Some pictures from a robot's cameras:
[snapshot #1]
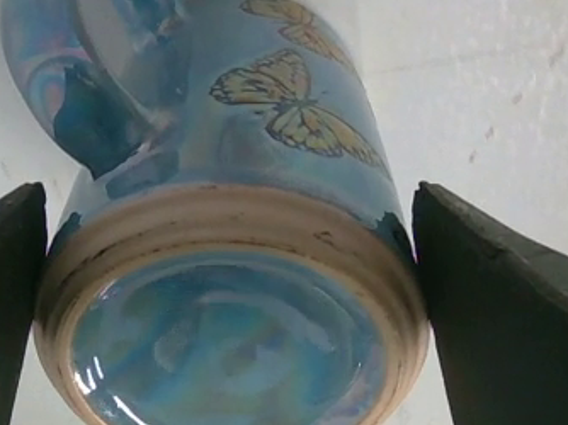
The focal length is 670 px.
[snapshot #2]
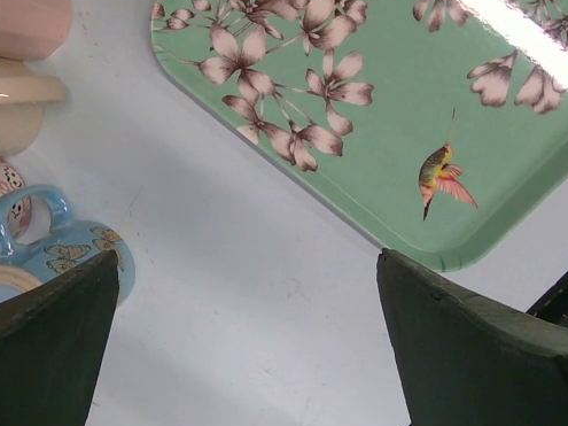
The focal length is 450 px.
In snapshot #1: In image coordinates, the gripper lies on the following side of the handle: right.
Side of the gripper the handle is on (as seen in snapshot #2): left
